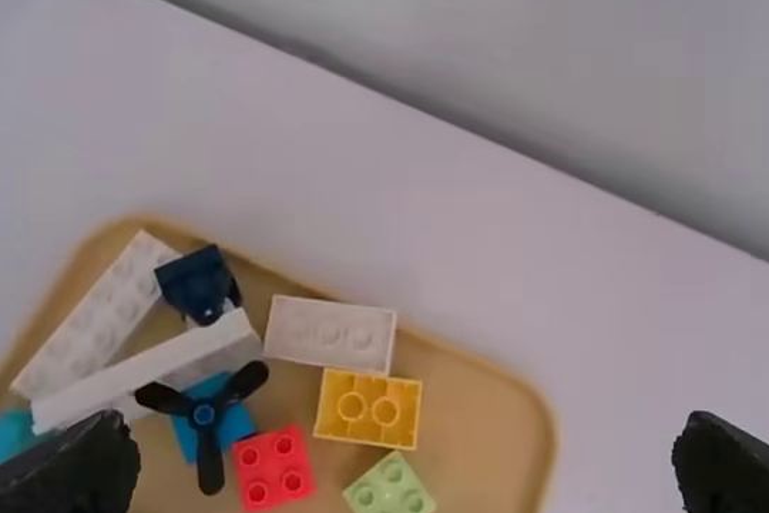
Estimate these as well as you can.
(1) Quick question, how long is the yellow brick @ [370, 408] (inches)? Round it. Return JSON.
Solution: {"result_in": 2}
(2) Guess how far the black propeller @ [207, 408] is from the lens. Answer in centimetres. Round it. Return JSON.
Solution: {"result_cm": 26}
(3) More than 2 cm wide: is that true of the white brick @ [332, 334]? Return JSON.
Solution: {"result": true}
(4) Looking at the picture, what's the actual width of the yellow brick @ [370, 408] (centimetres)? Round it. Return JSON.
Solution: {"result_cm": 3}
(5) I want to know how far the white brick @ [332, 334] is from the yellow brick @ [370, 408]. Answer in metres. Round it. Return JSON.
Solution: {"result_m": 0.04}
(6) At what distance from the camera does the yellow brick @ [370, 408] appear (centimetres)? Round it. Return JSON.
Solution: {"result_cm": 27}
